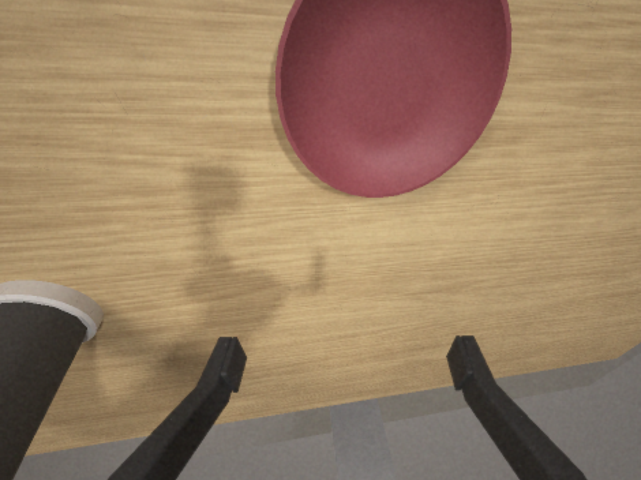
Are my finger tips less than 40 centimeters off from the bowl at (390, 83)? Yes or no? Yes.
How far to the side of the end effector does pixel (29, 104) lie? About 19.5 centimeters left, I think.
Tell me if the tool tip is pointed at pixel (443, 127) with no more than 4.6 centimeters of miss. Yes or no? No.
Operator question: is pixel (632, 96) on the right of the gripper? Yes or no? Yes.
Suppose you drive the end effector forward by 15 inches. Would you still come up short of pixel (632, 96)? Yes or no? No.
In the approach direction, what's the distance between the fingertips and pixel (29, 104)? 13.6 centimeters ahead.
